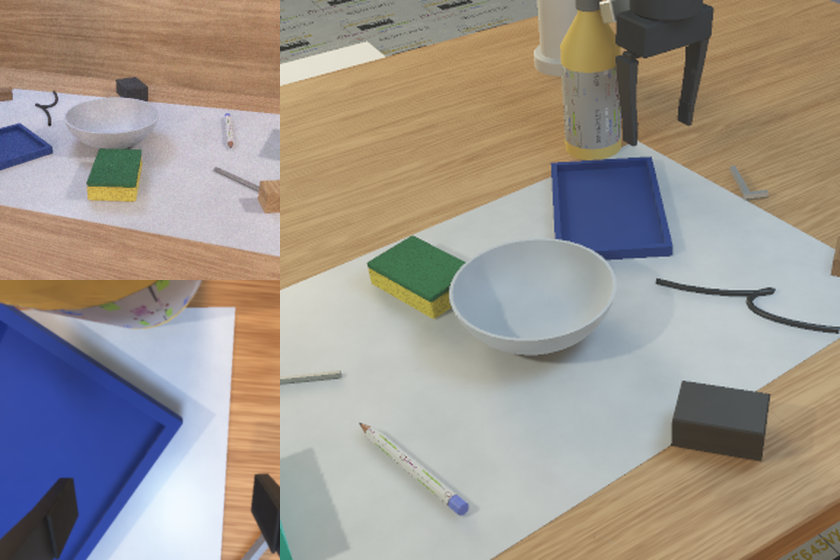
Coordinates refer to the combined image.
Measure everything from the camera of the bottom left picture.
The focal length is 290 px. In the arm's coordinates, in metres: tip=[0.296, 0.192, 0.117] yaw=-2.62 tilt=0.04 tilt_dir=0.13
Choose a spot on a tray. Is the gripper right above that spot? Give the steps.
Tray: at (32, 441)
Spot straight below the gripper: (167, 449)
Error right in the image ≈ -0.079 m
Error up in the image ≈ 0.007 m
Image right, in the arm's axes = (cos(yaw), sin(yaw)) = (cos(-2.62), sin(-2.62)) = (-0.867, -0.498)
Image up, in the arm's axes = (-sin(yaw), cos(yaw)) = (0.498, -0.867)
Move = error right × image right + error up × image up = -0.079 × (-0.867, -0.498) + 0.007 × (0.498, -0.867) = (0.072, 0.033) m
New position = tip + move = (0.296, 0.192) + (0.072, 0.033) = (0.368, 0.225) m
Distance to move = √(0.072² + 0.033²) = 0.079 m
Lined up (within 0.02 m)? 0.079 ≥ 0.02, so no
